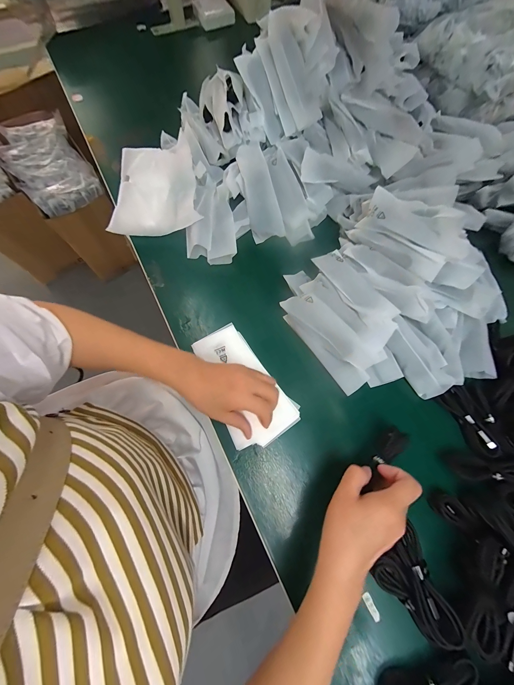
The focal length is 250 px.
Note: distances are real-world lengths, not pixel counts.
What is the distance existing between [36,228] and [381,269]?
4.214ft

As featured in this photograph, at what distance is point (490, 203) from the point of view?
0.489m

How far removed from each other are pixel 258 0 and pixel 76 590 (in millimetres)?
1145

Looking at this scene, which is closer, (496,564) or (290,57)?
(496,564)

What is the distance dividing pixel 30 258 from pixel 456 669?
1.654 meters

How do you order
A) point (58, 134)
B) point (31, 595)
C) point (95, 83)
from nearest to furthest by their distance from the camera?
1. point (31, 595)
2. point (95, 83)
3. point (58, 134)

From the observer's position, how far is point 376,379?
386 mm

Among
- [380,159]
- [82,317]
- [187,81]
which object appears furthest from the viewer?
[187,81]

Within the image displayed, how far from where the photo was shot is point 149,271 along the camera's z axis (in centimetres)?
44.6

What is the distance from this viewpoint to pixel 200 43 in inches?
26.06

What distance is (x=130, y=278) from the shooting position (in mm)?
1250

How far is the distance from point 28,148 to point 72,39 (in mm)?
420

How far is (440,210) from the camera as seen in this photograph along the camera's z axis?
1.271ft

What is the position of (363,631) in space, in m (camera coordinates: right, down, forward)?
(0.127, 0.343, 0.299)

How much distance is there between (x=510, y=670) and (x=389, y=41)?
3.187ft

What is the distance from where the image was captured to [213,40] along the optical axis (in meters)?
0.664

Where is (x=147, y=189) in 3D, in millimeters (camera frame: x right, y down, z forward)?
(-200, -279, 461)

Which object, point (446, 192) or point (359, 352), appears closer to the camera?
point (359, 352)

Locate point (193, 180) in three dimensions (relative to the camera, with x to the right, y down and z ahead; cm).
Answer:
(-11.6, -29.9, 46.4)

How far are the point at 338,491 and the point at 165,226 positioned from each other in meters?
0.487

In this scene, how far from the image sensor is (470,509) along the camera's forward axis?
33.0cm

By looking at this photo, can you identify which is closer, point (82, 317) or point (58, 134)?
point (82, 317)

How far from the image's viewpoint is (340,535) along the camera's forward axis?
0.258m
